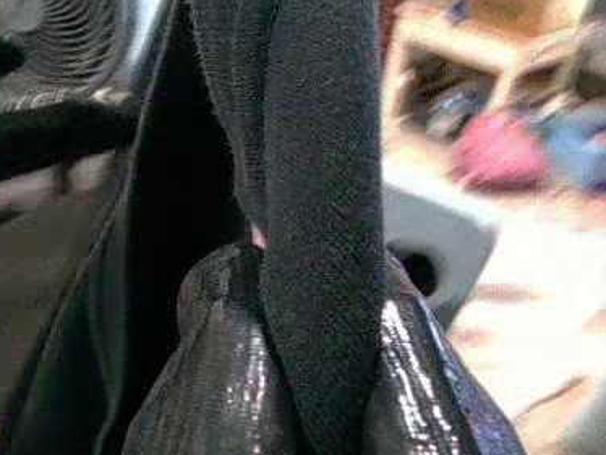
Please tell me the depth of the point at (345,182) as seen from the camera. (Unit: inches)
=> 2.5 in
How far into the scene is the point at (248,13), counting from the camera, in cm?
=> 6.9 cm
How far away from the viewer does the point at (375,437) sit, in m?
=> 0.059 m
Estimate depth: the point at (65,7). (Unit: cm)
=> 82.3 cm
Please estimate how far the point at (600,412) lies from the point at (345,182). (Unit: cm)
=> 120.5 cm
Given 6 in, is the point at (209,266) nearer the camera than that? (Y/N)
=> Y
